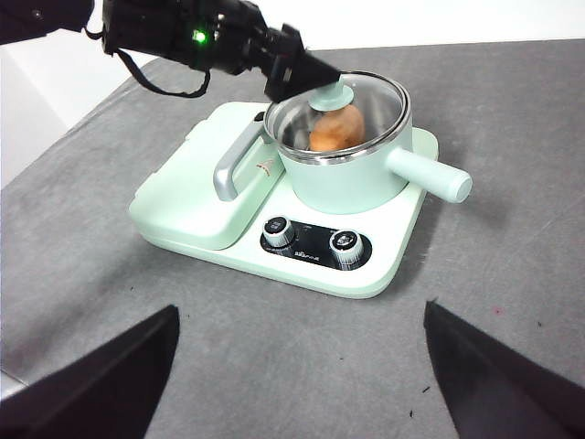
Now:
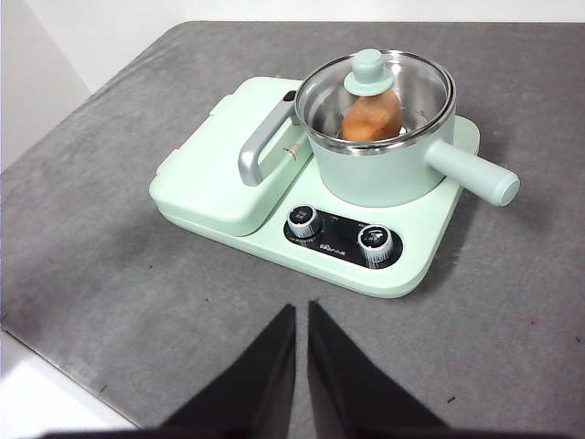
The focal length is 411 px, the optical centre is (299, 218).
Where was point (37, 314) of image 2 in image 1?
[19, 342]
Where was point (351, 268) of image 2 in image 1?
[325, 272]
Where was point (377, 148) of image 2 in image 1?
[343, 157]
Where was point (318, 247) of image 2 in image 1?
[293, 254]
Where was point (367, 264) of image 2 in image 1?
[340, 267]
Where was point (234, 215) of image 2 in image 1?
[211, 230]
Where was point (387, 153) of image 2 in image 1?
[351, 161]
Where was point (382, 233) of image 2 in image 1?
[352, 237]
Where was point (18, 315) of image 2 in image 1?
[0, 345]
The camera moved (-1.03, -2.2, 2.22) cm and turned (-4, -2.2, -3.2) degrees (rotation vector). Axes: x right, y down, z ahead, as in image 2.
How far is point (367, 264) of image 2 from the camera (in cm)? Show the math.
Same point in image 1: (340, 267)
Lens distortion: small
Without the rotation = (340, 267) rotated by (4, 2.2, 3.2) degrees = (354, 241)
Parallax in y = 241 - 264 = -23 px
Pixels from centre = 241 - 218 = 23 px
Depth = (focal length × move down - pixels from centre × move ahead) / parallax = (411 × (-2.2) - 23 × 2.22) / (-23) = (-904.2 - 51.06) / (-23) = -955.26 / (-23) = 41.5 cm
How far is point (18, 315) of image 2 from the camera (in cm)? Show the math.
Same point in image 1: (0, 345)
Lens distortion: small
Without the rotation = (0, 345) rotated by (4, 2.2, 3.2) degrees = (23, 296)
Parallax in y = 296 - 315 = -19 px
Pixels from centre = 296 - 218 = 78 px
Depth = (focal length × move down - pixels from centre × move ahead) / parallax = (411 × (-2.2) - 78 × 2.22) / (-19) = (-904.2 - 173.16) / (-19) = -1077.36 / (-19) = 56.7 cm
